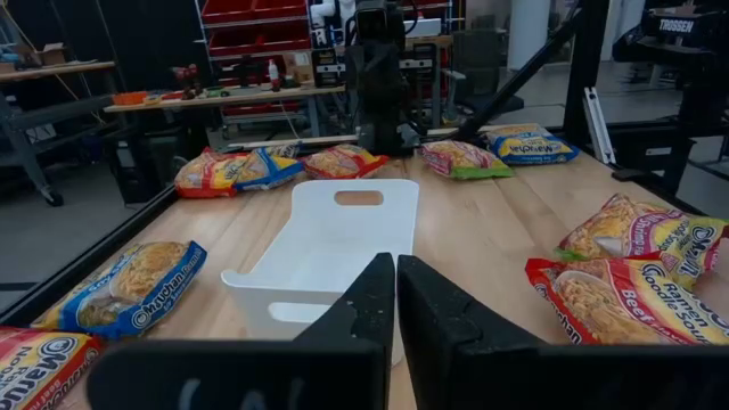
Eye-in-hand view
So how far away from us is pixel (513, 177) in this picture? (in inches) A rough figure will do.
24 in.
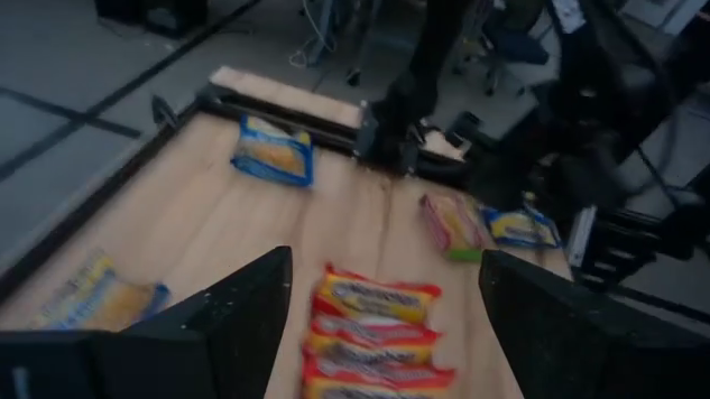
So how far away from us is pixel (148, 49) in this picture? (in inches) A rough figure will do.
103 in.
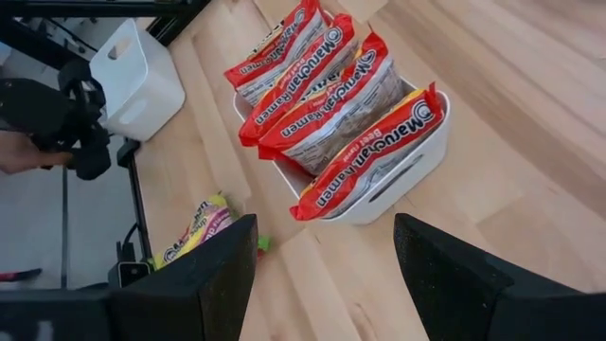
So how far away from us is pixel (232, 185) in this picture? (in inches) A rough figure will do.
16 in.
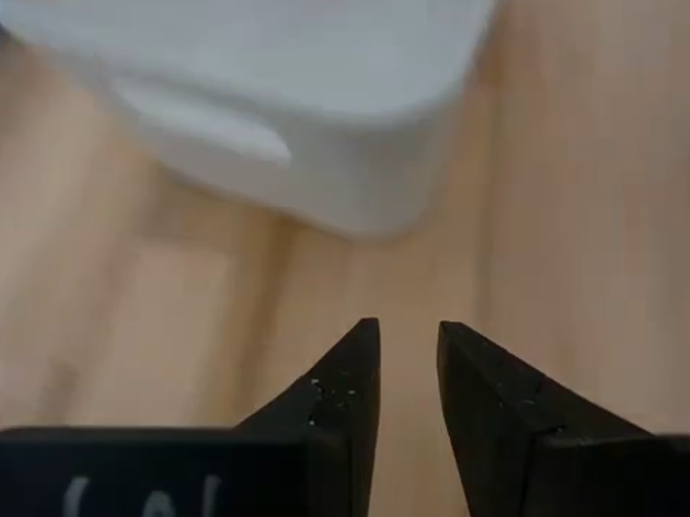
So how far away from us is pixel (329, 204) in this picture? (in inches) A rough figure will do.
6 in.
